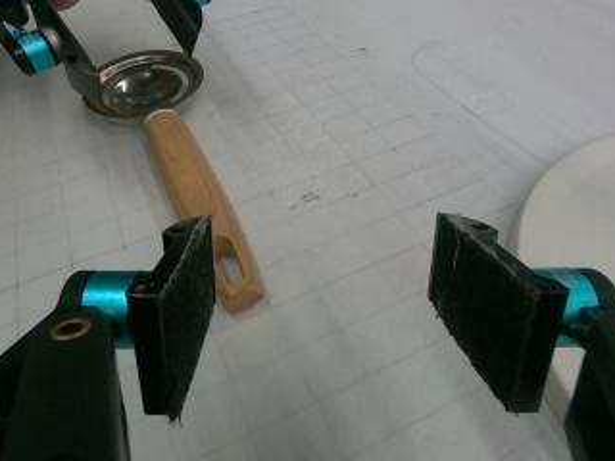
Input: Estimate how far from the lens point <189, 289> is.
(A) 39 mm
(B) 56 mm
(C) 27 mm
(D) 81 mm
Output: D
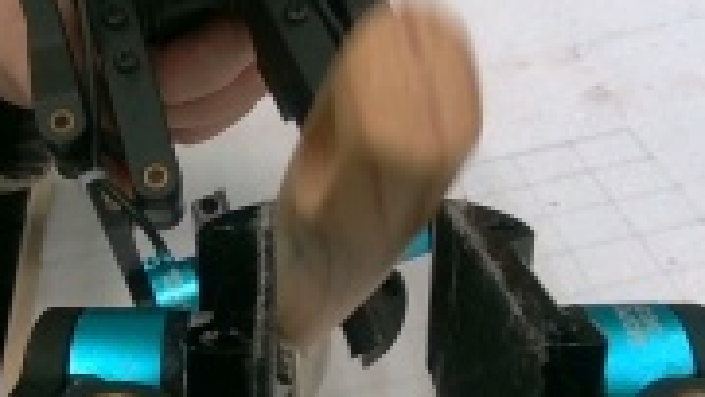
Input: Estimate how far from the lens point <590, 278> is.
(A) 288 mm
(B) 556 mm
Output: A
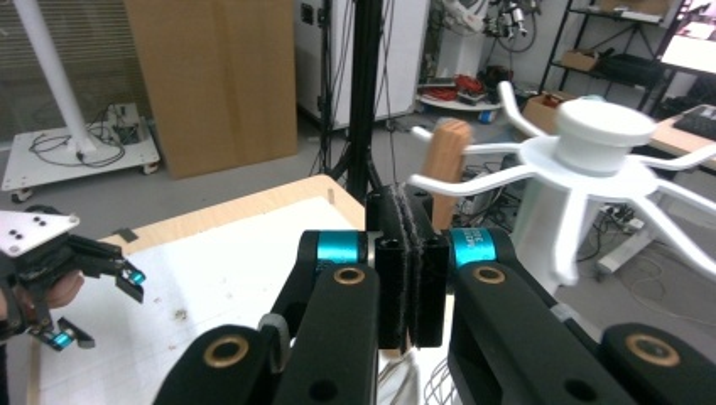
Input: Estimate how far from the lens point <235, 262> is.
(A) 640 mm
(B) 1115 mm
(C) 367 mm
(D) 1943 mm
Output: A
